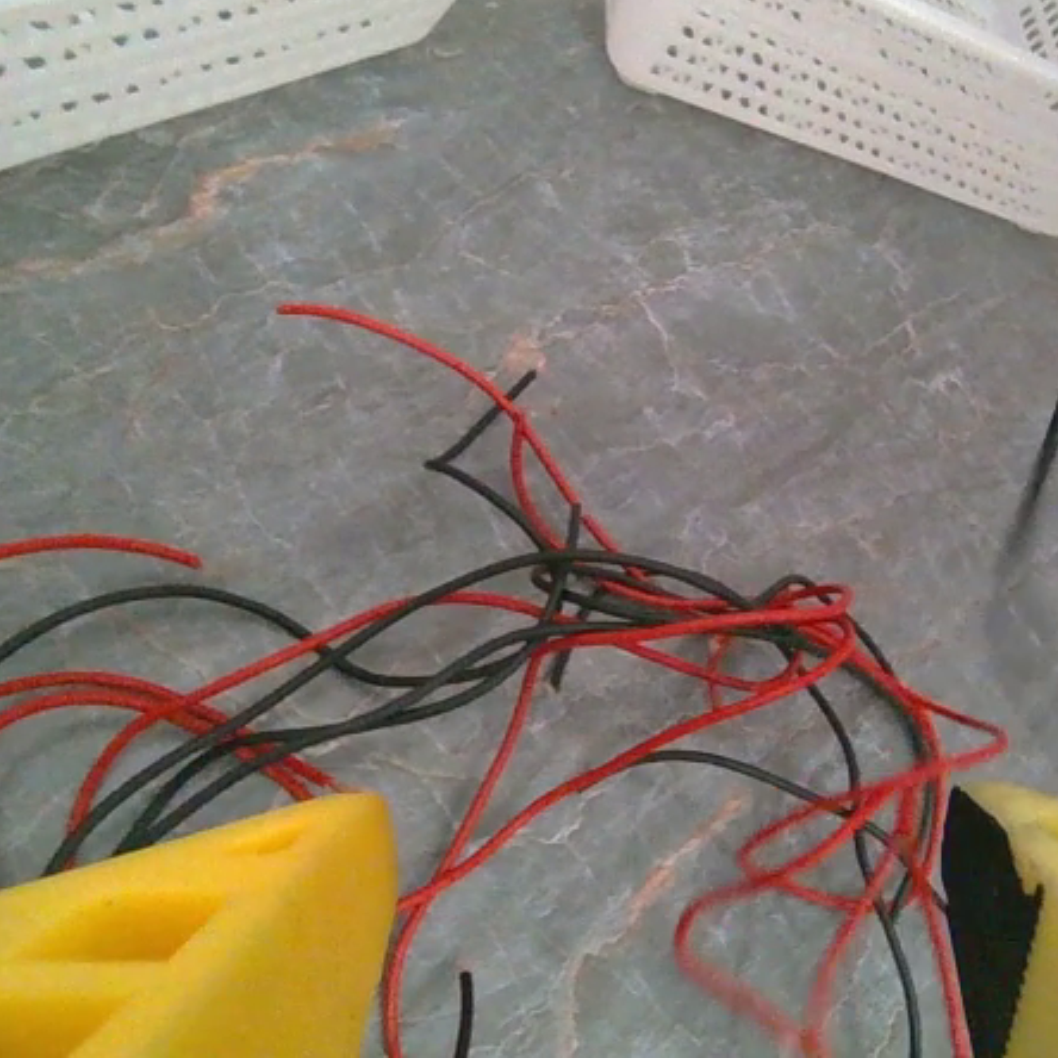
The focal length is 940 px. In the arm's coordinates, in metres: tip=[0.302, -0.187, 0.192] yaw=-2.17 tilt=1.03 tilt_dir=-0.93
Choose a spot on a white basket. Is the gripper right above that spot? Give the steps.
White basket: pixel (1042, 70)
Where the gripper would land: (336, 931)
Error right in the picture ≈ 0.201 m
Error up in the picture ≈ 0.305 m
Picture right, in the arm's axes = (cos(yaw), sin(yaw)) = (cos(-2.17), sin(-2.17)) = (-0.564, -0.826)
Picture up, in the arm's axes = (-sin(yaw), cos(yaw)) = (0.826, -0.564)
Move = error right × picture right + error up × picture up = 0.201 × (-0.564, -0.826) + 0.305 × (0.826, -0.564) = (0.139, -0.338) m
Target = tip + move = (0.302, -0.187) + (0.139, -0.338) = (0.441, -0.525) m
Length of the move = √(0.139² + (-0.338)²) = 0.365 m
Lined up (within 0.02 m)? 0.365 ≥ 0.02, so no
